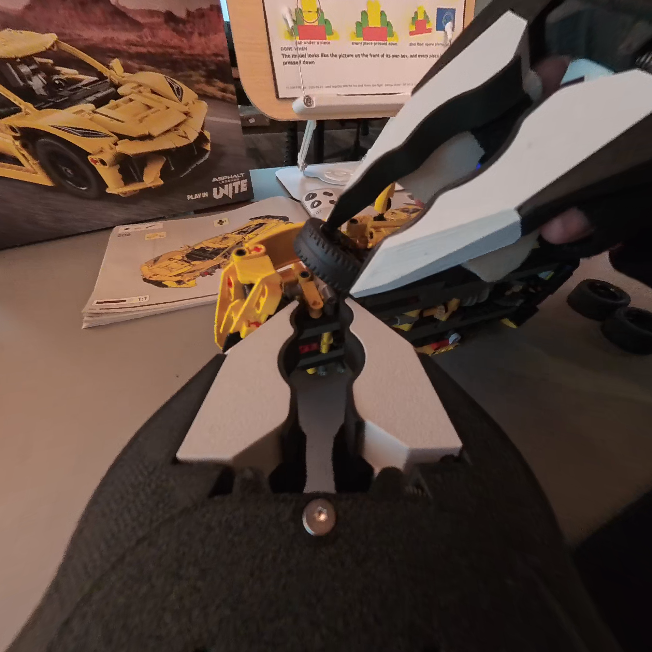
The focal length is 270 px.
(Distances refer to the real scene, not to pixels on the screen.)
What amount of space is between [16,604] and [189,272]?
0.27 m

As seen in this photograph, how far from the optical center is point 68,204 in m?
0.34

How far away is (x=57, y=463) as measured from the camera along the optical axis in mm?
177

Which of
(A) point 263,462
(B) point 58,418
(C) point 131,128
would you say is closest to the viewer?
(A) point 263,462

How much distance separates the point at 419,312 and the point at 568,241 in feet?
0.30

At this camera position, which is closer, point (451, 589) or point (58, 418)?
point (451, 589)

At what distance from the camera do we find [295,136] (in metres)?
1.76

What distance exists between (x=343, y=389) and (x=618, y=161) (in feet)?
0.61

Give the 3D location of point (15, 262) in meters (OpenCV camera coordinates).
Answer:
(-0.362, -0.074, 0.322)

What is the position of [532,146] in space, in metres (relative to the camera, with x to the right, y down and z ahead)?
(0.062, -0.054, 0.083)

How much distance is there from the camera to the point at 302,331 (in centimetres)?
13.0

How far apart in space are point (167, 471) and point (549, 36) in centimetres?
17.5

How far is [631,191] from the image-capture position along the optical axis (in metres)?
0.08

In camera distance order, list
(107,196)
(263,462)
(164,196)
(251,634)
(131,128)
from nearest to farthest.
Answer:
(251,634)
(263,462)
(131,128)
(107,196)
(164,196)

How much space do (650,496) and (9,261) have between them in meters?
0.61

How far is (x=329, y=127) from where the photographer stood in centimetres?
236.2

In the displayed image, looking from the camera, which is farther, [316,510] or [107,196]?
[107,196]

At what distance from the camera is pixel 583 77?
3.81 inches

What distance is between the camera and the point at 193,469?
0.201ft

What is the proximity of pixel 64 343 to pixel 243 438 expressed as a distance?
0.27m

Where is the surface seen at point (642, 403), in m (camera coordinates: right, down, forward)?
(0.252, 0.062, 0.218)

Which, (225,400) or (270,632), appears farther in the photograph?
(225,400)

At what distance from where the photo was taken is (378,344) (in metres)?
0.10
